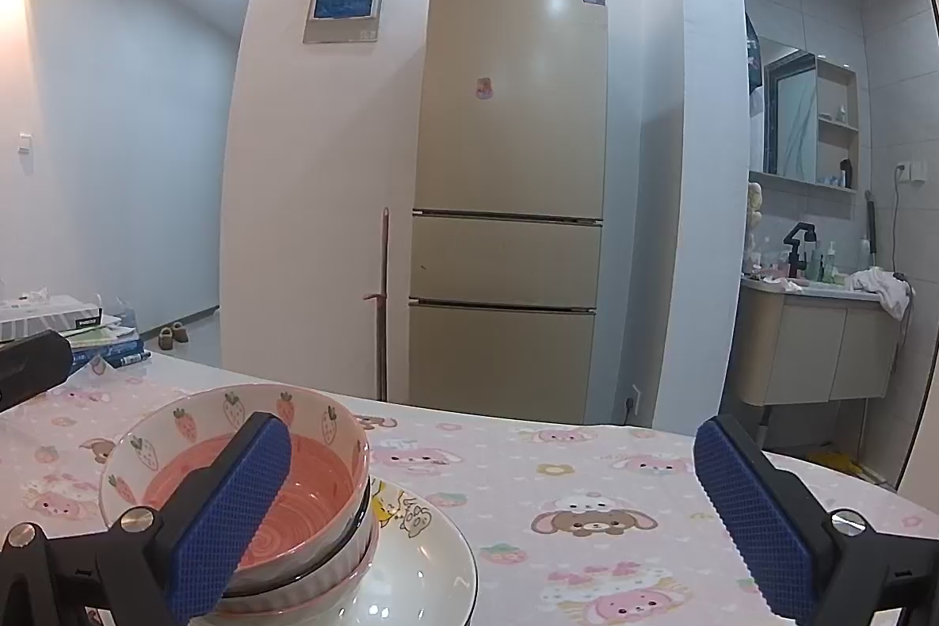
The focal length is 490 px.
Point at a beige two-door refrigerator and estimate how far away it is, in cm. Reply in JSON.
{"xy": [513, 111], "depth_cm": 127.2}
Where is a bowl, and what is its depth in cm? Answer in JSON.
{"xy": [183, 436], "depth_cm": 19.6}
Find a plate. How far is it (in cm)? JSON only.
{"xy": [412, 608], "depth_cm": 21.8}
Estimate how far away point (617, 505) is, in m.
0.365
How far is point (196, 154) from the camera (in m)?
3.164
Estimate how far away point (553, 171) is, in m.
1.288
